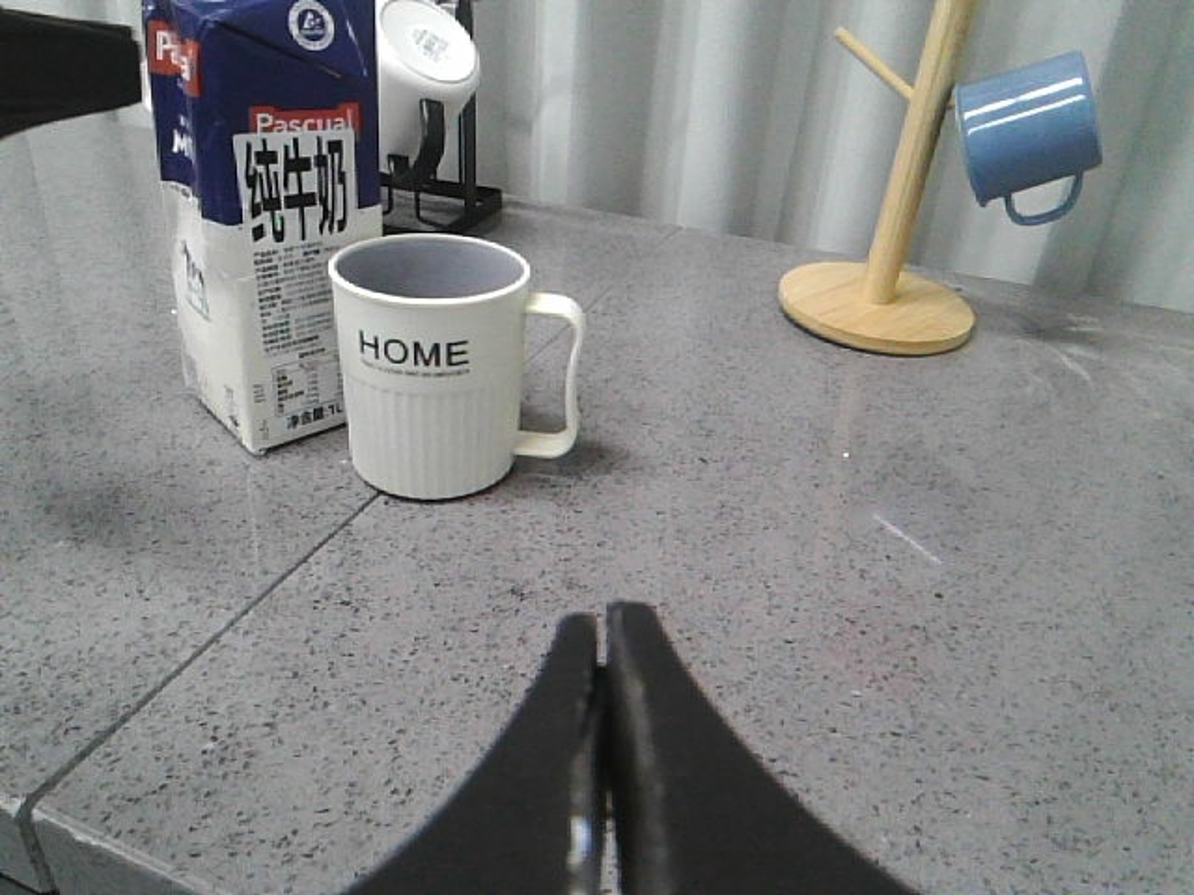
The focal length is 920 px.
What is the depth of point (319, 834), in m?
0.261
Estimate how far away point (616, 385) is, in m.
0.513
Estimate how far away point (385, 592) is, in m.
0.351
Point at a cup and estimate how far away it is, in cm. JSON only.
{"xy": [433, 306], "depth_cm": 35.1}
